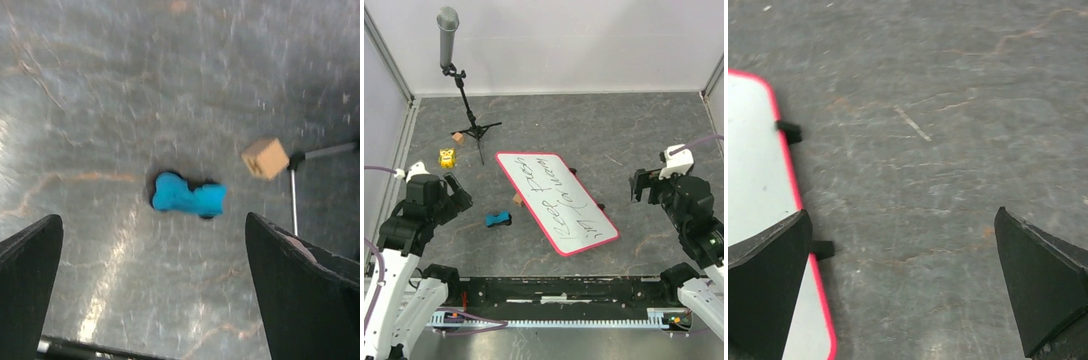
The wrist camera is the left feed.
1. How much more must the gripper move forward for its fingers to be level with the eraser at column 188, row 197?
10.1 cm
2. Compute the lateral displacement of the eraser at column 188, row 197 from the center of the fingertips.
Right: 3.3 cm
